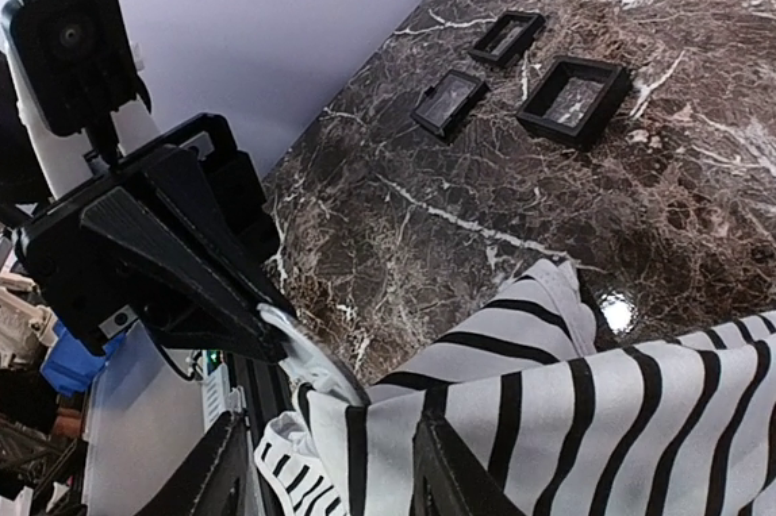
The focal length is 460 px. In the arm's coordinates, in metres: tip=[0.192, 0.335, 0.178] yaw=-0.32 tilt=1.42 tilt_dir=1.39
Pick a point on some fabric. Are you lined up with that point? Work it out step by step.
Fabric: pixel (657, 430)
Spot straight below the gripper: (381, 452)
Gap right in the picture ≈ 0.056 m
Gap up in the picture ≈ 0.008 m
Picture right, in the arm's axes = (cos(yaw), sin(yaw)) = (cos(-0.32), sin(-0.32)) = (0.949, -0.315)
Picture up, in the arm's axes = (-sin(yaw), cos(yaw)) = (0.315, 0.949)
Move = gap right × picture right + gap up × picture up = 0.056 × (0.949, -0.315) + 0.008 × (0.315, 0.949) = (0.056, -0.010) m
Goal = tip + move = (0.192, 0.335) + (0.056, -0.010) = (0.248, 0.325) m
Length of the move = √(0.056² + (-0.010)²) = 0.057 m
Lined up (within 0.02 m)? 0.057 ≥ 0.02, so no
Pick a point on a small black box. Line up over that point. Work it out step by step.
Small black box: pixel (576, 99)
Spot straight below the gripper: (381, 452)
Gap right in the picture ≈ 0.116 m
Gap up in the picture ≈ 0.257 m
Picture right, in the arm's axes = (cos(yaw), sin(yaw)) = (cos(-0.32), sin(-0.32)) = (0.949, -0.315)
Picture up, in the arm's axes = (-sin(yaw), cos(yaw)) = (0.315, 0.949)
Move = gap right × picture right + gap up × picture up = 0.116 × (0.949, -0.315) + 0.257 × (0.315, 0.949) = (0.191, 0.207) m
Goal = tip + move = (0.192, 0.335) + (0.191, 0.207) = (0.383, 0.542) m
Length of the move = √(0.191² + 0.207²) = 0.282 m
Lined up to begin with (within 0.02 m)? 0.282 ≥ 0.02, so no
